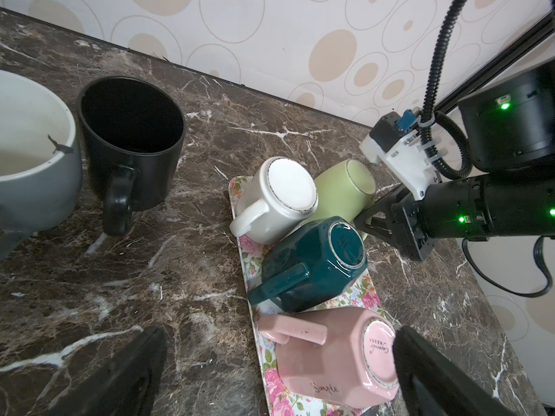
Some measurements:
Prompt: Could you estimate how far the white mug at (280, 199) is from the camera?
Options: 15.7 in | 38.7 in | 10.0 in | 24.7 in
Response: 10.0 in

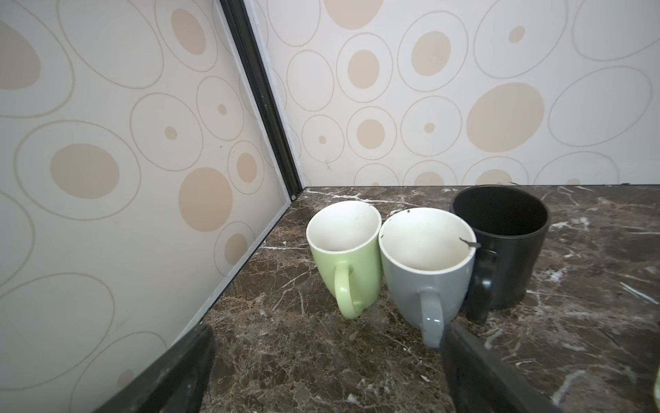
Prompt: Could you estimate how far point (432, 215) is from the camera?
Options: 9.2 in | 26.5 in | 44.9 in | 15.6 in
Response: 9.2 in

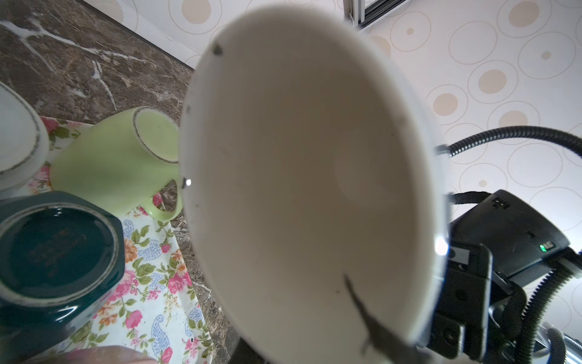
Prompt: Could you estimate how far the teal mug at (56, 252) is from the camera?
Options: 8.5 in | 3.9 in
Response: 3.9 in

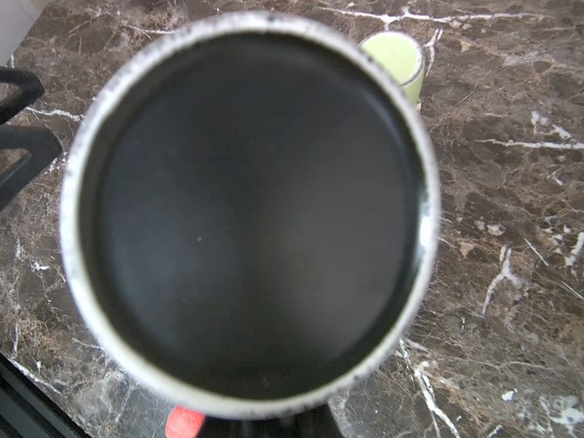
Prompt: Could you estimate how far point (493, 410) is from the camera?
Options: 4.1 in | 6.4 in | 9.8 in | 2.7 in
Response: 9.8 in

